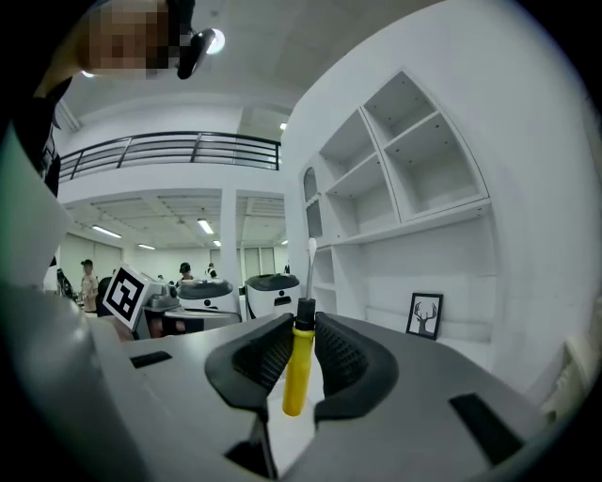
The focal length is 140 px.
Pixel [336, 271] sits 79.7 cm from the camera.
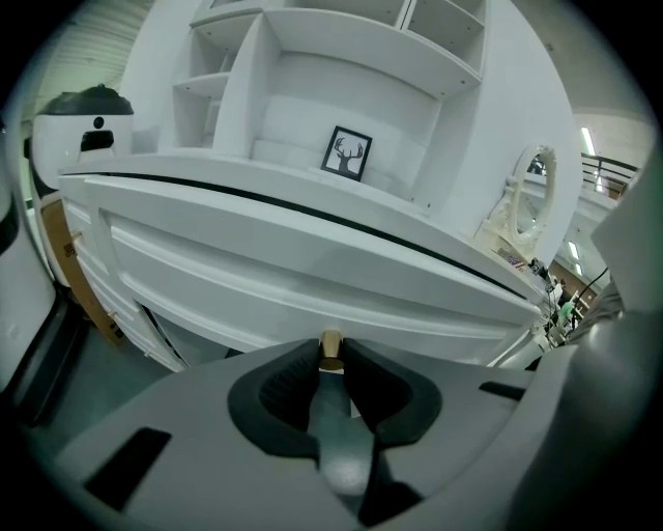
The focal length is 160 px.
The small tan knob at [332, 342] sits 10.1 cm from the camera.
